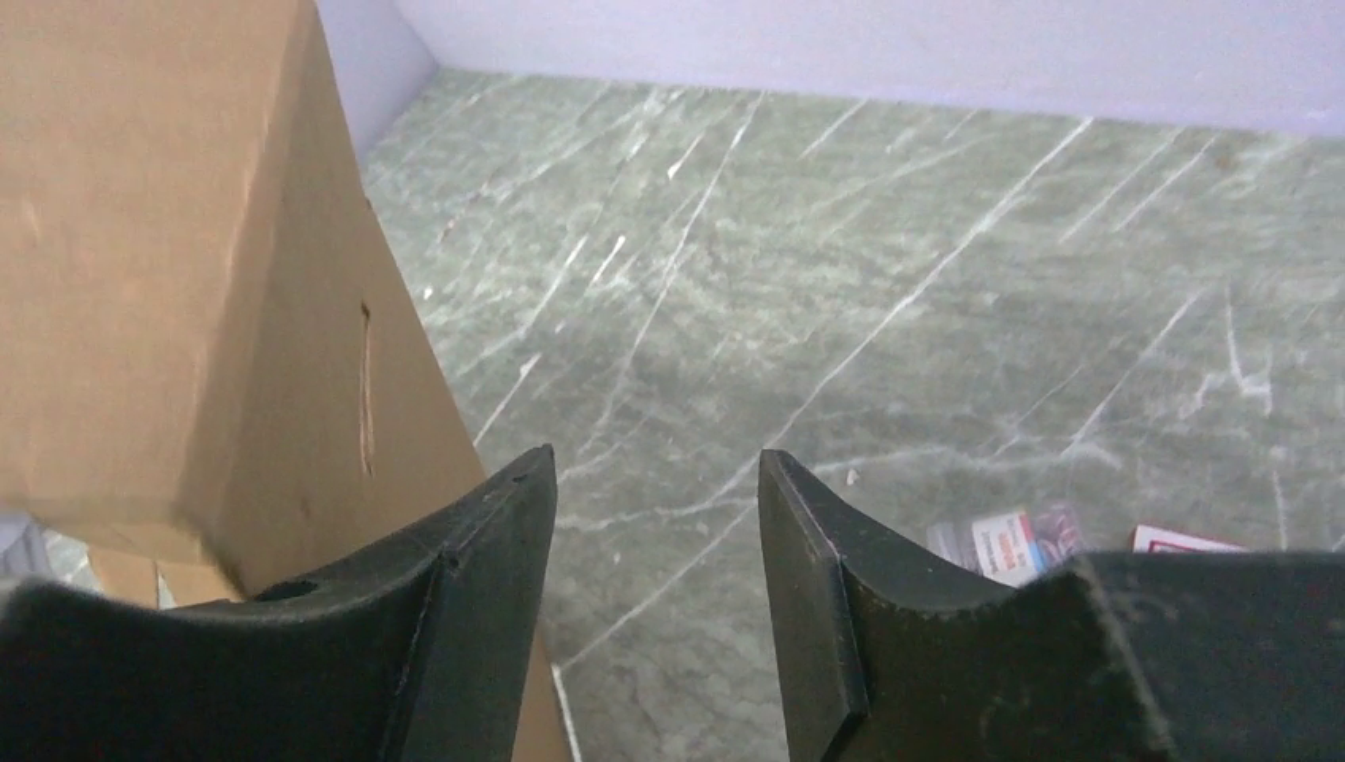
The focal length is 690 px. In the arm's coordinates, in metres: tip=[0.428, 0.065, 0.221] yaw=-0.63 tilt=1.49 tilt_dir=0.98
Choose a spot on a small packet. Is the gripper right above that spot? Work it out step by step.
Small packet: at (1006, 546)
Where the gripper would land: (882, 665)
Error right in the picture ≈ 0.063 m
Error up in the picture ≈ 0.024 m
Picture right, in the arm's axes = (cos(yaw), sin(yaw)) = (cos(-0.63), sin(-0.63)) = (0.808, -0.589)
Picture up, in the arm's axes = (-sin(yaw), cos(yaw)) = (0.589, 0.808)
Move = error right × picture right + error up × picture up = 0.063 × (0.808, -0.589) + 0.024 × (0.589, 0.808) = (0.065, -0.018) m
Target = tip + move = (0.428, 0.065) + (0.065, -0.018) = (0.493, 0.047) m
Length of the move = √(0.065² + (-0.018)²) = 0.067 m
Lined up (within 0.02 m)? 0.067 ≥ 0.02, so no
